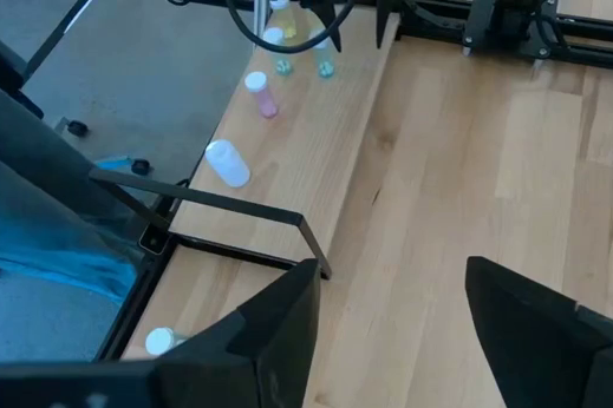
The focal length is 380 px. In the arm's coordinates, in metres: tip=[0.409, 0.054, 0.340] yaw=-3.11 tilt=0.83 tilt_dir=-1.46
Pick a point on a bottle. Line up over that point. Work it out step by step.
Bottle: at (256, 81)
Going straight down, the gripper lands at: (398, 367)
Offset right in the image ≈ -0.157 m
Offset up in the image ≈ 0.312 m
Image right, in the arm's axes = (cos(yaw), sin(yaw)) = (cos(-3.11), sin(-3.11)) = (-1.000, -0.032)
Image up, in the arm's axes = (-sin(yaw), cos(yaw)) = (0.032, -1.000)
Move = offset right × image right + offset up × image up = -0.157 × (-1.000, -0.032) + 0.312 × (0.032, -1.000) = (0.167, -0.307) m
Target = tip + move = (0.409, 0.054) + (0.167, -0.307) = (0.576, -0.253) m
Distance to move = √(0.167² + (-0.307)²) = 0.349 m
Lined up to begin with (within 0.02 m)? 0.349 ≥ 0.02, so no
